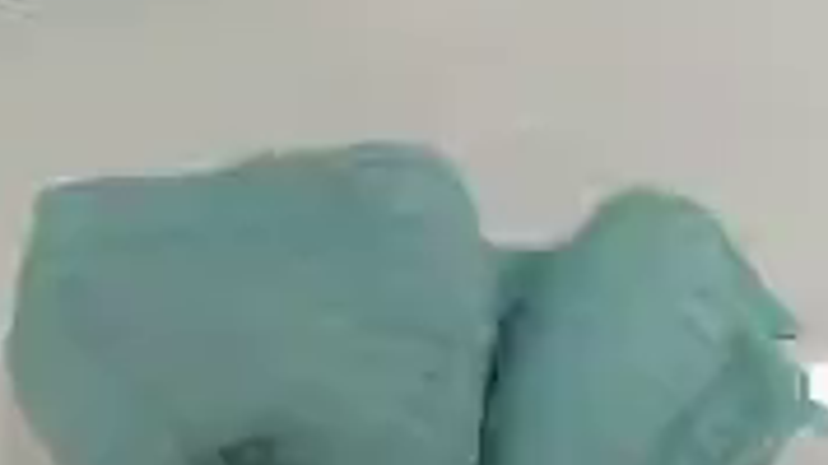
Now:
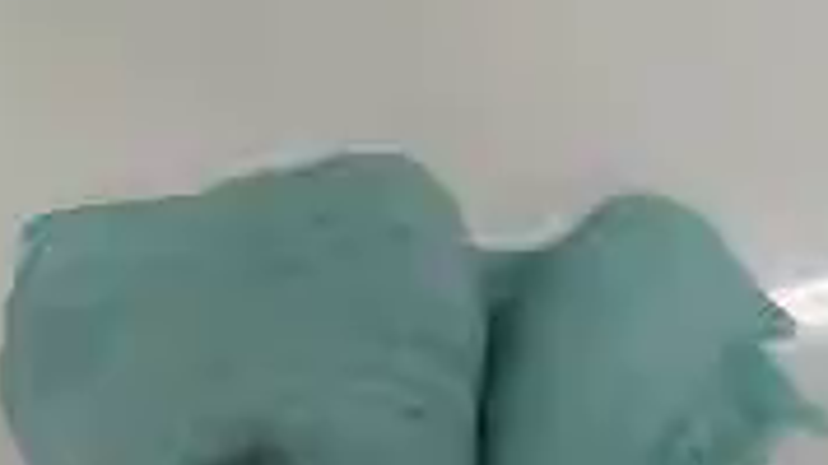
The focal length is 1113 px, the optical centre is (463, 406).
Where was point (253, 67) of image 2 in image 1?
out of view
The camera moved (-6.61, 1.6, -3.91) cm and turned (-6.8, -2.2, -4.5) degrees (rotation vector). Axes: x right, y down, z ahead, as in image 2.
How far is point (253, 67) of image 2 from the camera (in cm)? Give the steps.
Same point in image 1: out of view, so can't triangulate
Estimated depth: about 29.5 cm
